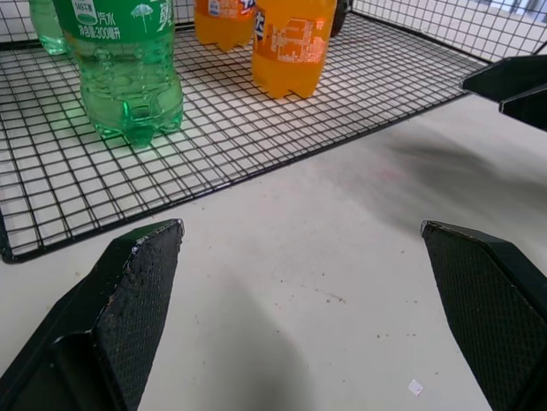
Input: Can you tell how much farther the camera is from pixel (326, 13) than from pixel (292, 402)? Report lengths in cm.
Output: About 12.3 centimeters
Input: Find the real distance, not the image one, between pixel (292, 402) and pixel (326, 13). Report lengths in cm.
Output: About 24.4 centimeters
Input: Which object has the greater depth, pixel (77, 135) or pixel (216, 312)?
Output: Pixel (77, 135)
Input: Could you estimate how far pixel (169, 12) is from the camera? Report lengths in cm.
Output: About 18.5 centimeters
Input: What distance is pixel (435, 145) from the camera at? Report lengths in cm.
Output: About 26.2 centimeters
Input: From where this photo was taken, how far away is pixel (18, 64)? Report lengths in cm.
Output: About 29.4 centimeters
